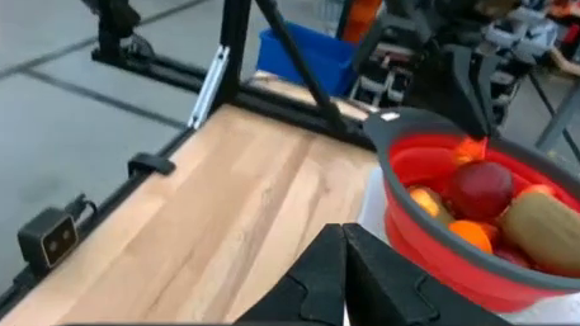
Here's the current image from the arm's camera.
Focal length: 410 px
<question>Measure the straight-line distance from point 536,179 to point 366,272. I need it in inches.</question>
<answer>Somewhere around 14.3 in.</answer>
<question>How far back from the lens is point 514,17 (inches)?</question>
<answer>Approximately 75.2 in.</answer>
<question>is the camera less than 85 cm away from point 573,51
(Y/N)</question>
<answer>N</answer>
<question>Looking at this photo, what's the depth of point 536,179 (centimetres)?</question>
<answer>Depth: 37.1 cm.</answer>
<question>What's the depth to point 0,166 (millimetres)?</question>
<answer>Estimated at 1690 mm.</answer>
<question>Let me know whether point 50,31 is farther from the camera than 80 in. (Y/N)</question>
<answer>Y</answer>
